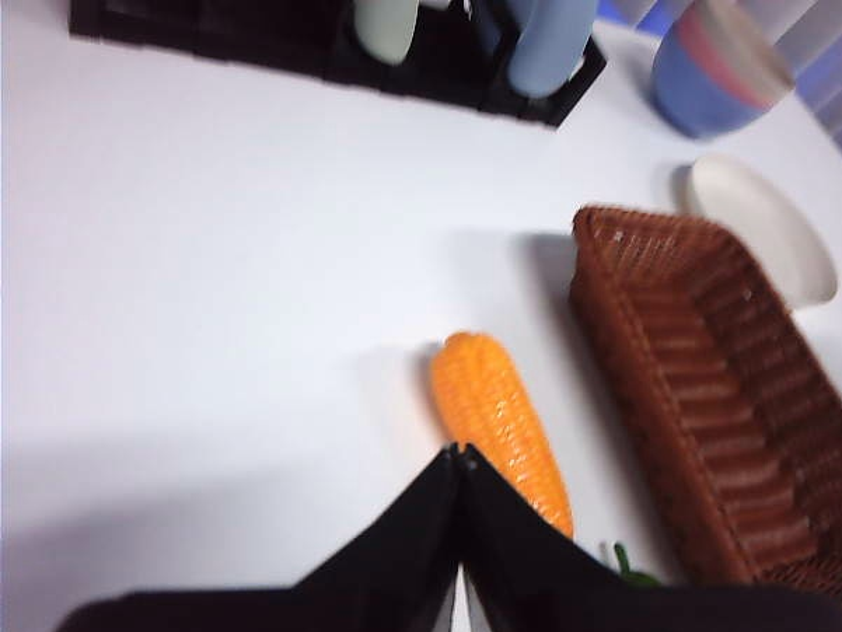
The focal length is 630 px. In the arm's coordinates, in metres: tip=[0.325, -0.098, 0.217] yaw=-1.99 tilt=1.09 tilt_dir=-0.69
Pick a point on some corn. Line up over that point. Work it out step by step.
Corn: pixel (500, 425)
Spot straight below the gripper: below the picture
Error right in the picture ≈ 0.095 m
Error up in the picture ≈ 0.114 m
Picture right, in the arm's axes = (cos(yaw), sin(yaw)) = (cos(-1.99), sin(-1.99)) = (-0.407, -0.913)
Picture up, in the arm's axes = (-sin(yaw), cos(yaw)) = (0.913, -0.407)
Move = error right * picture right + error up * picture up = 0.095 * (-0.407, -0.913) + 0.114 * (0.913, -0.407) = (0.065, -0.133) m
New position = tip + move = (0.325, -0.098) + (0.065, -0.133) = (0.390, -0.231) m
Length of the move = sqrt(0.065^2 + (-0.133)^2) = 0.148 m
Lined up before the move (within 0.02 m)? 0.148 >= 0.02, so no
